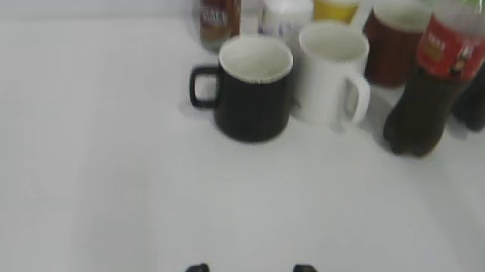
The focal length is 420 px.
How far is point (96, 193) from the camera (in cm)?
42.5
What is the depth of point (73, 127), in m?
0.484
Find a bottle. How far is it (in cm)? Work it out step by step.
Location: (468, 20)
Endpoints: (417, 57), (471, 79)
Size in the image = √((471 − 417)² + (79 − 57)²) = 58 px
Real size ≈ 5.3 cm
Distance = focal length × real size ÷ size in the image = 420 × 5.3 ÷ 58 = 38.4 cm
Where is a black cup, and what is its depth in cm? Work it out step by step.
Location: (251, 104)
Endpoints: (238, 140), (242, 36)
Size in the image = √((242 − 238)² + (140 − 36)²) = 104 px
Real size ≈ 11.5 cm
Distance = focal length × real size ÷ size in the image = 420 × 11.5 ÷ 104 = 46.4 cm
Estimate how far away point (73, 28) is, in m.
0.614
